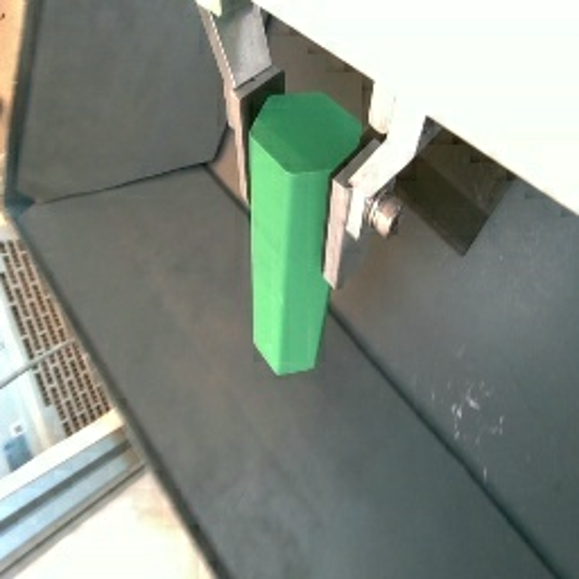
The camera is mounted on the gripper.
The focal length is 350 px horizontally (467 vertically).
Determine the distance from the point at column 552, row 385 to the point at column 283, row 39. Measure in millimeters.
roughly 358 millimeters
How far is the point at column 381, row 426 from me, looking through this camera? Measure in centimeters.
roughly 34.2 centimeters
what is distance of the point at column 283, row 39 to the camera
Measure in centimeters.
roughly 37.9 centimeters
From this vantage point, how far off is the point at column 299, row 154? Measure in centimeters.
roughly 11.9 centimeters
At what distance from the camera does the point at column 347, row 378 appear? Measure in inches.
roughly 14.1 inches
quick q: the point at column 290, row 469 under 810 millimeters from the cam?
yes
